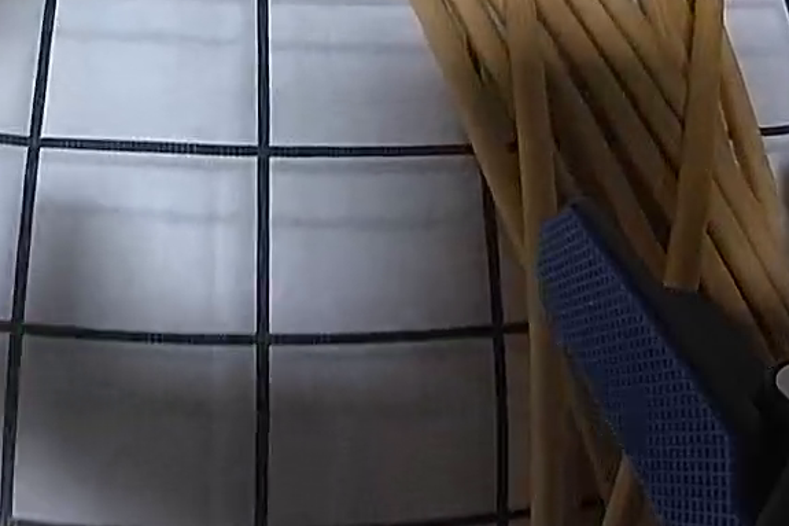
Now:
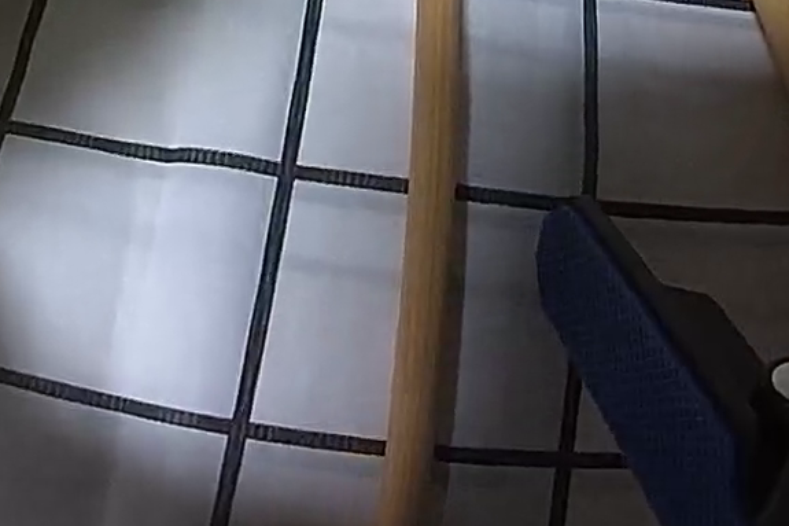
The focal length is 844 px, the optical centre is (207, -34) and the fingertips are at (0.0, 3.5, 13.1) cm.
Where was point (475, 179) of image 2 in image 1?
[180, 137]
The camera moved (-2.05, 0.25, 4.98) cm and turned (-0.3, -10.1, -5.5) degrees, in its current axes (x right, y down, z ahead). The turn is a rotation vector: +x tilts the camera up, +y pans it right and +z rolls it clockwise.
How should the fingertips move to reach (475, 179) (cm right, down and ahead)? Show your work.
Same point in image 1: (180, 137)
Lens distortion: too large to triangulate
Depth by eye ~ 12.1 cm
Right of the camera ~ 4.1 cm
Down from the camera ~ 3.2 cm
Offset = (right, down, depth) - fingertips = (4.1, 3.2, 12.1) - (0.0, 3.5, 13.1) = (4.1, -0.3, -1.0) cm
Is that point where the fingertips would close? maybe
